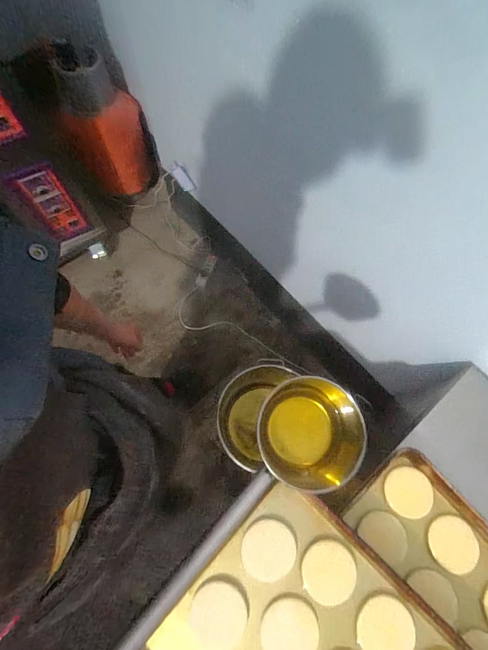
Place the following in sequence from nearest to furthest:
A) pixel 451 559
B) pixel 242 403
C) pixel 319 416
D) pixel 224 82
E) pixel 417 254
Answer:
1. pixel 319 416
2. pixel 451 559
3. pixel 417 254
4. pixel 224 82
5. pixel 242 403

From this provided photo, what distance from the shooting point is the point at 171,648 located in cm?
60.8

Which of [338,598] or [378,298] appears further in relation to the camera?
[378,298]

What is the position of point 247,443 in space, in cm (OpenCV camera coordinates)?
(1.3, 52.1, 144.5)

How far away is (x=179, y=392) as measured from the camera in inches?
62.83

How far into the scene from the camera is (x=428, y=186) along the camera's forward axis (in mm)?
725

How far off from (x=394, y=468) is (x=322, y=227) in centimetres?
73.0

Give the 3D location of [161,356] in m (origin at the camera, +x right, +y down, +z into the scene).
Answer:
(-0.419, 0.162, 1.659)

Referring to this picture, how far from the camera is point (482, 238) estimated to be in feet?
2.459

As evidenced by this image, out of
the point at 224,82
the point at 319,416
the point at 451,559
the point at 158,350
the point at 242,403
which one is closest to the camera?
the point at 319,416

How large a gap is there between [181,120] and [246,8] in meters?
0.662

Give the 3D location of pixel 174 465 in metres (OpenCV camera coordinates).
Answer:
(-0.293, 0.594, 1.379)

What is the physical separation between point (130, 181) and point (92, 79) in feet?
1.554

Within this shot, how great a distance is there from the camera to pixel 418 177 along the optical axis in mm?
722

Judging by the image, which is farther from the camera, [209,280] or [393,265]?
[209,280]

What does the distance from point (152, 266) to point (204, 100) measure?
87.0 cm

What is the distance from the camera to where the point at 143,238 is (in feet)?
6.098

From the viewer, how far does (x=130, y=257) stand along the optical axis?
5.838 feet

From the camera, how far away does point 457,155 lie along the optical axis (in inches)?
25.11

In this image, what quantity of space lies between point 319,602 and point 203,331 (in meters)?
1.245

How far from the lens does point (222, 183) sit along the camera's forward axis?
136.9 cm

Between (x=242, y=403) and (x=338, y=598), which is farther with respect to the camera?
(x=242, y=403)

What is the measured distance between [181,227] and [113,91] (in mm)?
665
